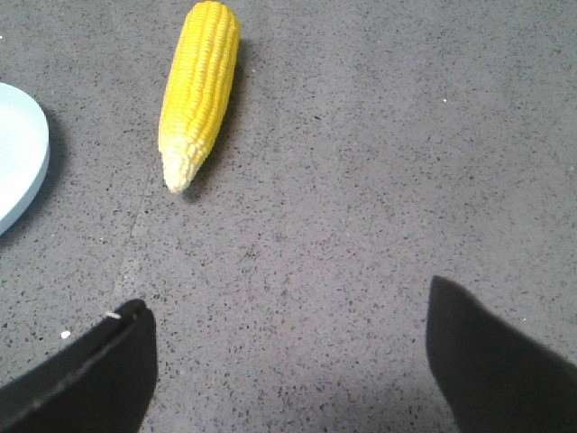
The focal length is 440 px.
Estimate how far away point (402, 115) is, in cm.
35.9
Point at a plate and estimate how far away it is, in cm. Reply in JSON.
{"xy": [24, 152], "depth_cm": 34.2}
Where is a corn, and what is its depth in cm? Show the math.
Pixel: (199, 85)
Opposite edges: (166, 90), (226, 105)
Size in pixels = sqrt((226 - 166)^2 + (105 - 90)^2) = 62 px
Actual size ≈ 4.5 cm
Distance from the camera = focal length * actual size / size in pixels = 440 * 4.5 / 62 = 31.9 cm
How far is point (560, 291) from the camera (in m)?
0.272
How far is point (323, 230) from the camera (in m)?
0.302
